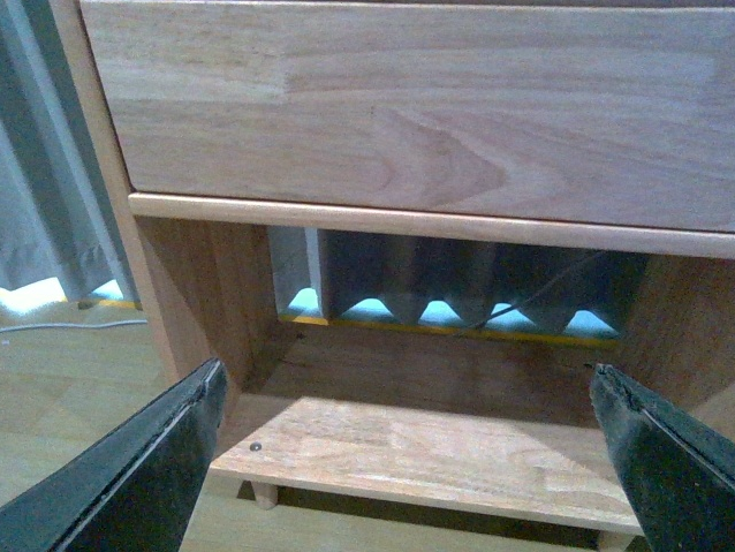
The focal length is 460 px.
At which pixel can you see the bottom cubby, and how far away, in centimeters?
(437, 450), 57.3 cm

